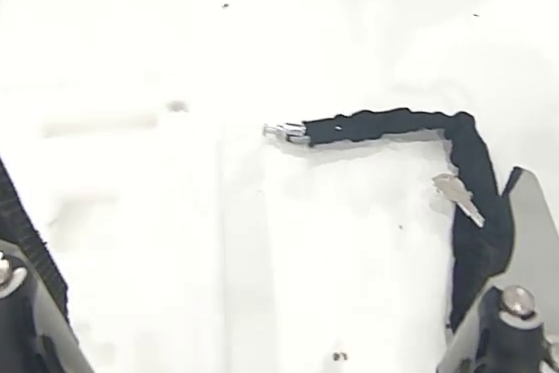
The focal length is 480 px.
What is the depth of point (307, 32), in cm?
47.1
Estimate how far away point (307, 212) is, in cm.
37.0
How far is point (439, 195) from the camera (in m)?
0.373
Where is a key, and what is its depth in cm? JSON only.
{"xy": [449, 184], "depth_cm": 36.9}
